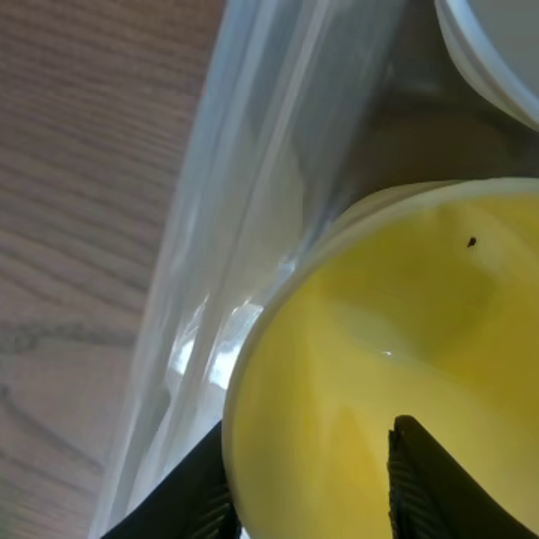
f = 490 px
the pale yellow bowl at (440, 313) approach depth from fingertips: 5 centimeters
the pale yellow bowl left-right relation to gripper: Right
